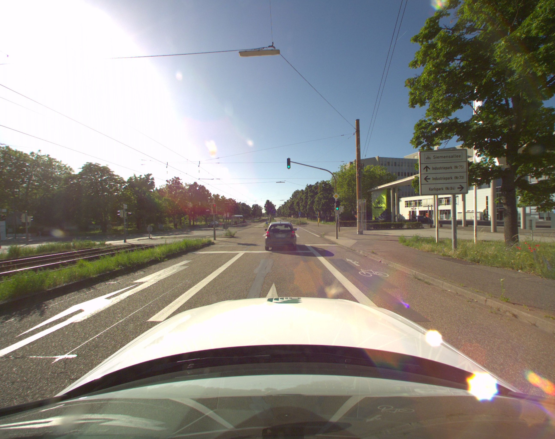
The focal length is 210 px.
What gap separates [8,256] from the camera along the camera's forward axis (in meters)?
9.96

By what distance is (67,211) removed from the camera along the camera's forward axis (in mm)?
34105

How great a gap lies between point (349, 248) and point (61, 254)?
1560cm

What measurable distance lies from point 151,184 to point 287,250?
40744mm

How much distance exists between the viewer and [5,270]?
7.78 meters

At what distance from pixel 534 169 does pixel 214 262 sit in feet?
47.3

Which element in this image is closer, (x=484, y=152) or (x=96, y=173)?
(x=484, y=152)

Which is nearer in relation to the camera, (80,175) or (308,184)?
(80,175)

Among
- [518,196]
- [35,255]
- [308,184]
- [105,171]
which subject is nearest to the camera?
[518,196]

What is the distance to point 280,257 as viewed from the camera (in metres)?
8.82

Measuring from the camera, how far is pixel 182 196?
55.6 meters

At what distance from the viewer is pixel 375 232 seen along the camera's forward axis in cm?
2312

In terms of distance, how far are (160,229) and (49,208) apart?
1896 cm

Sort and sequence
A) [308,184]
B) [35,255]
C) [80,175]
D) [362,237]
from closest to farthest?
[35,255]
[362,237]
[80,175]
[308,184]

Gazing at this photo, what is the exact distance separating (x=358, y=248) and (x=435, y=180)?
175 inches

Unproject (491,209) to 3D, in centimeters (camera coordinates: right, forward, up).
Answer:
(5204, 5133, 205)

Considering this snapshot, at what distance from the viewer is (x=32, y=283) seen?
427 centimetres

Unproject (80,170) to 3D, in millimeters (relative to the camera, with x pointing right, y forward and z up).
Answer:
(-35603, 36865, 8275)

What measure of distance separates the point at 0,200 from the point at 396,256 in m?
58.0

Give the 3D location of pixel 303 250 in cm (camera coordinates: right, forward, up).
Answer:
(116, 1112, -167)

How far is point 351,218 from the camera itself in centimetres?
4992

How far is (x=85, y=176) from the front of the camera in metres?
35.6
